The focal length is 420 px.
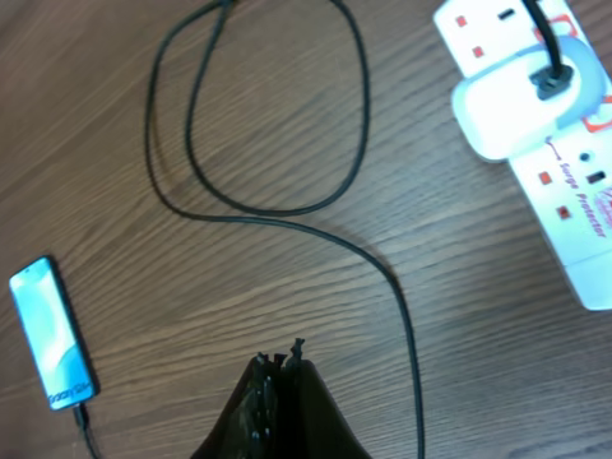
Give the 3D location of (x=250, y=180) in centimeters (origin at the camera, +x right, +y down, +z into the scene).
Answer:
(-4.6, -4.1, 34.3)

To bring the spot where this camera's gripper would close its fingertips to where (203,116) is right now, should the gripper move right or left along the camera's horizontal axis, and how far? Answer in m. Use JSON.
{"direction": "left", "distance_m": 0.086}

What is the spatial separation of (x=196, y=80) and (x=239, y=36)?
0.053 meters

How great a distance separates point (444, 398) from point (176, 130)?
1.010ft

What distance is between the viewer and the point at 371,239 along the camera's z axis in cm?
30.9

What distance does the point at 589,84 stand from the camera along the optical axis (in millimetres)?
208

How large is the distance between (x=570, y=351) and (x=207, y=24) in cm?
36.7

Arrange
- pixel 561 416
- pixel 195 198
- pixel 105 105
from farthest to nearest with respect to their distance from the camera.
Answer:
pixel 105 105 → pixel 195 198 → pixel 561 416

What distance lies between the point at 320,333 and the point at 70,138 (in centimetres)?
32.2

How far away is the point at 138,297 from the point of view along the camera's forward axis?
39.4 cm

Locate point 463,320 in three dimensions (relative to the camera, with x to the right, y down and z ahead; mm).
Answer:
(109, 63, 290)

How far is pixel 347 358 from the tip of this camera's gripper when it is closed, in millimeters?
239

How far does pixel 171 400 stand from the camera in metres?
0.387

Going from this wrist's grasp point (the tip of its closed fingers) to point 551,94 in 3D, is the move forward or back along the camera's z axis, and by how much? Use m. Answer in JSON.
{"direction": "forward", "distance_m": 0.116}

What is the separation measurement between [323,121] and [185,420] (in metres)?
0.297

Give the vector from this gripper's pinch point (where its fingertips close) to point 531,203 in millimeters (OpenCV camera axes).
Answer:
(138, -50, 156)

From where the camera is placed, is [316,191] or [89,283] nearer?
[316,191]

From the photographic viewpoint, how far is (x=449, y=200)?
288 mm

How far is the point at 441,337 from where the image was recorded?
0.969 ft

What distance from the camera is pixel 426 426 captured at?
0.303 m

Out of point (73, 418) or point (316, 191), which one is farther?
point (73, 418)

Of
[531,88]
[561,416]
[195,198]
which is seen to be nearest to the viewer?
[531,88]

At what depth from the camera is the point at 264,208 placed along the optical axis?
13.38 inches

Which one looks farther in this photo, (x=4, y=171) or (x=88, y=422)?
(x=4, y=171)

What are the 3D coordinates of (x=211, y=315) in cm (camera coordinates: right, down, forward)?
(-8.5, 7.6, 36.5)

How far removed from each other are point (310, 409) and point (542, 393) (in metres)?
0.269

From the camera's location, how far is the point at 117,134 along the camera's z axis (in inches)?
15.46
